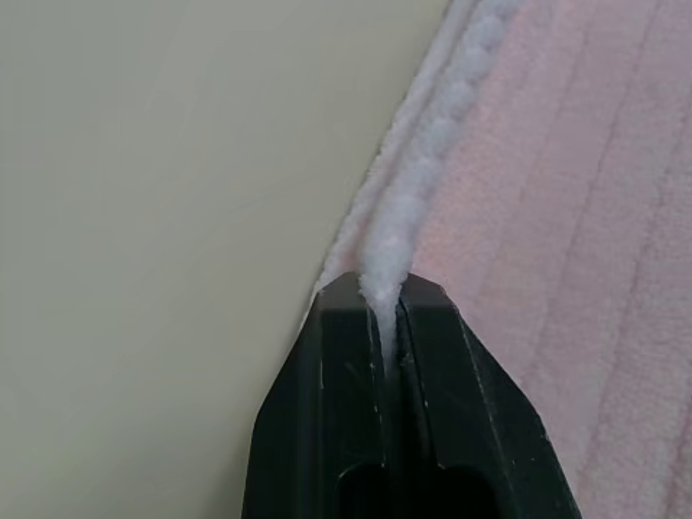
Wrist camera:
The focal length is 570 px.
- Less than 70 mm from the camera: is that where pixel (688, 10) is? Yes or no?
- no
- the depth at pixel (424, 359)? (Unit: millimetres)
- 68 mm.
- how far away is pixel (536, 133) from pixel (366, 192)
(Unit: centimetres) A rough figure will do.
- Just about 4 cm.
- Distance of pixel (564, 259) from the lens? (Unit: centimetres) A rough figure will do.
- 10 cm, roughly.
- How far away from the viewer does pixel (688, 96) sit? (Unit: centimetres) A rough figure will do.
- Its depth is about 12 cm.
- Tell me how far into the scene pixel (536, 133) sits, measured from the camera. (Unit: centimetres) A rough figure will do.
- The camera is 11 cm from pixel (536, 133).
